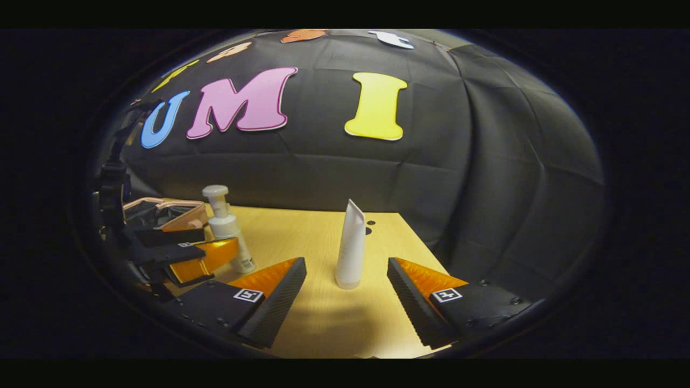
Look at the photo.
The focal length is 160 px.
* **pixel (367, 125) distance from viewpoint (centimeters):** 37.9
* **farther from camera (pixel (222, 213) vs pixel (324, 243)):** pixel (324, 243)
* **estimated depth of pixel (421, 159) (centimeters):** 43.5
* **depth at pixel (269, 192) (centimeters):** 47.0
